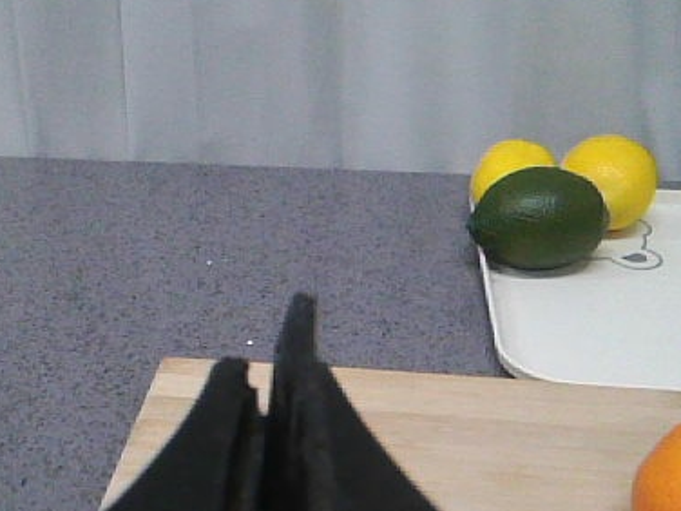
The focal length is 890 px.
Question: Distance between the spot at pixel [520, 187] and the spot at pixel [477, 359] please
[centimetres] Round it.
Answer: Around 13 cm

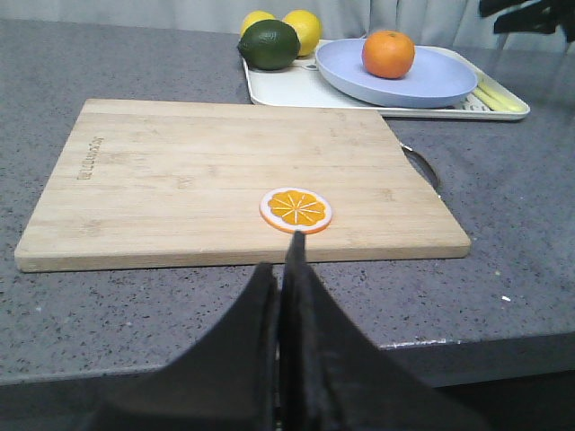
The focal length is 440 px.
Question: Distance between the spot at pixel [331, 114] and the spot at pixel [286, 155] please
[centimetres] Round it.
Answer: Around 12 cm

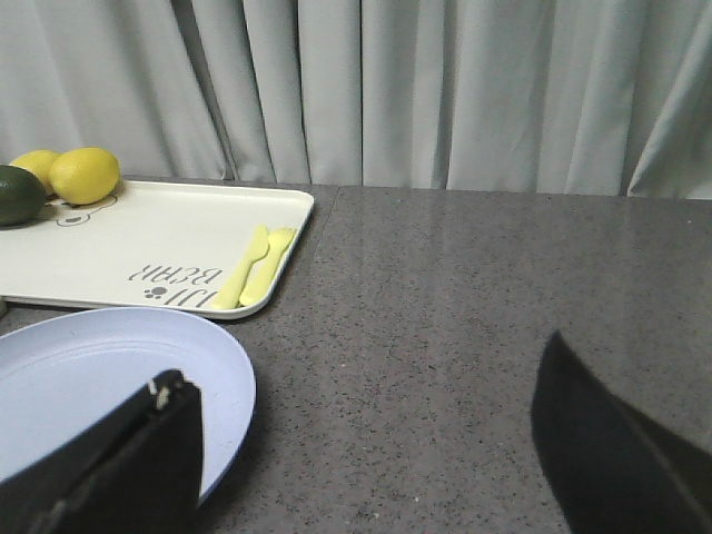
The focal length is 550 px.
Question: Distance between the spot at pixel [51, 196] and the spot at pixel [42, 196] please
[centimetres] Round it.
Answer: Around 7 cm

